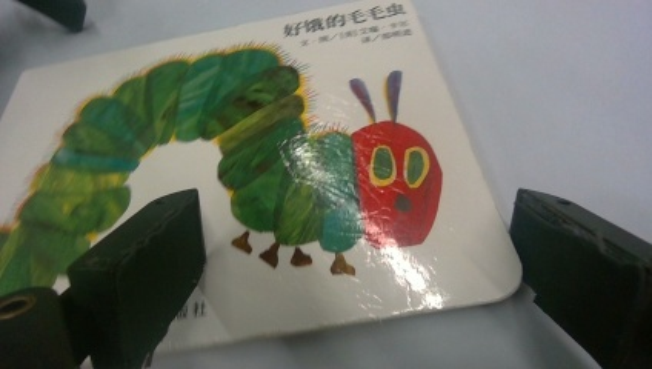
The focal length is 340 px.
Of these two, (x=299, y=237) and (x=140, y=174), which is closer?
(x=299, y=237)

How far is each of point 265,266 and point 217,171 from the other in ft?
0.119

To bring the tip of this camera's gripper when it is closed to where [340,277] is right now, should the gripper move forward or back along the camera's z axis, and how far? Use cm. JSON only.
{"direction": "back", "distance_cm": 2.6}

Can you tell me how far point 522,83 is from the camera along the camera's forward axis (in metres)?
0.125

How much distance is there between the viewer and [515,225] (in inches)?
3.22

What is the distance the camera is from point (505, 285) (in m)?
0.079

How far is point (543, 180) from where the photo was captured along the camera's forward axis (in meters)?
0.106

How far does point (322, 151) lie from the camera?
104 mm

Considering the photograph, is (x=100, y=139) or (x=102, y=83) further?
(x=102, y=83)

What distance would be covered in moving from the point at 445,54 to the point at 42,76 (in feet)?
0.635

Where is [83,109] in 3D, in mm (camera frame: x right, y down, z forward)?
(-105, -32, 144)

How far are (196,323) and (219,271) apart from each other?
0.014 m

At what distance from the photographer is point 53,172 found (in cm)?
12.3

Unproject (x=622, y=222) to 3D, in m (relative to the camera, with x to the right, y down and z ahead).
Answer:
(0.087, 0.011, 0.097)

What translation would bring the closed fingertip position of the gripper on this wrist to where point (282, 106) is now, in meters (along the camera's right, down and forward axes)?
(-0.024, -0.034, 0.008)

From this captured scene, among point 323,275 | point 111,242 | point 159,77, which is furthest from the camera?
point 159,77

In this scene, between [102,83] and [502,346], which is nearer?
[502,346]

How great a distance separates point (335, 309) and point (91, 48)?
0.629 ft

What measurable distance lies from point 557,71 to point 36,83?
23.4 cm

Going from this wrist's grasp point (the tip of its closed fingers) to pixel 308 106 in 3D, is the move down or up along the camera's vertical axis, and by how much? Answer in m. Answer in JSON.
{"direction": "up", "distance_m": 0.034}

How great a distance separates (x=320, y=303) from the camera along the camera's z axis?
0.084 metres

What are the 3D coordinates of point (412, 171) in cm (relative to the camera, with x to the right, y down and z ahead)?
(2.5, -0.4, 9.7)

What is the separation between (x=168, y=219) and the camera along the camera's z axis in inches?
2.93

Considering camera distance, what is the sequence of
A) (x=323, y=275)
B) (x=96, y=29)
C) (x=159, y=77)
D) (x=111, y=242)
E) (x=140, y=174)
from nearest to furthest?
1. (x=111, y=242)
2. (x=323, y=275)
3. (x=140, y=174)
4. (x=159, y=77)
5. (x=96, y=29)

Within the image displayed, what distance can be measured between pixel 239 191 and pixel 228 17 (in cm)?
11.6

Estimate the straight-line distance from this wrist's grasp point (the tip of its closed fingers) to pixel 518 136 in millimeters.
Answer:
63

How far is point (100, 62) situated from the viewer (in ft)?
0.539
